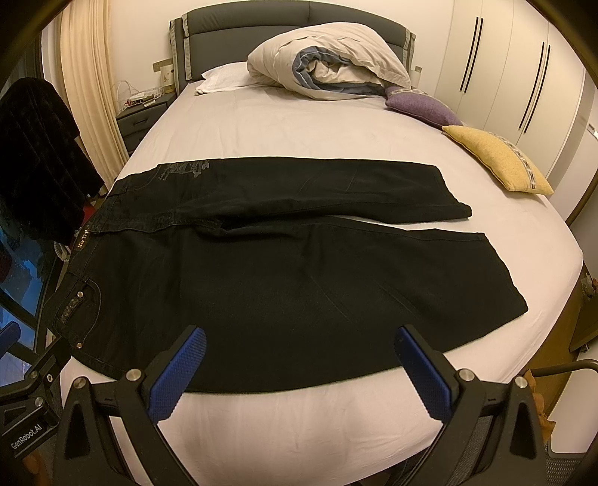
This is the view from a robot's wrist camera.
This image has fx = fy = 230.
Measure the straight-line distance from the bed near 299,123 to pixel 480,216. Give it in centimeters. 51.6 cm
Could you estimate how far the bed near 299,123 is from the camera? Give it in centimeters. 56.5 cm
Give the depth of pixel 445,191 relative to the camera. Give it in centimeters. 40.2 cm
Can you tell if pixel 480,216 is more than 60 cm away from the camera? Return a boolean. False
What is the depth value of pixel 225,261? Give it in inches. 10.6 in
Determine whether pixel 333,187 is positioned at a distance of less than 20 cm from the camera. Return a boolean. False
